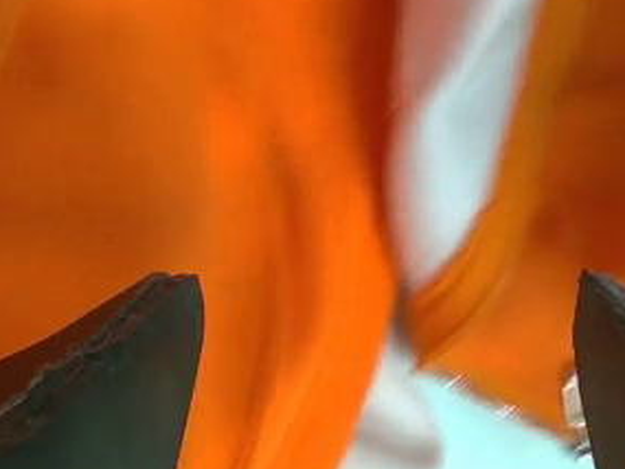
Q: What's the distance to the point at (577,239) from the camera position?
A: 29.0 cm
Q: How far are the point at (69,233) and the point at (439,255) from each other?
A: 9.7 cm
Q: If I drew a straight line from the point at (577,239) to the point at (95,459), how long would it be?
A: 22.2 cm
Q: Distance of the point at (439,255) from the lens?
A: 23.3 cm
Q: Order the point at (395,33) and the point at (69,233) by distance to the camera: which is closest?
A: the point at (69,233)
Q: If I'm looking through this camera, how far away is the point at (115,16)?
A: 18.3 cm
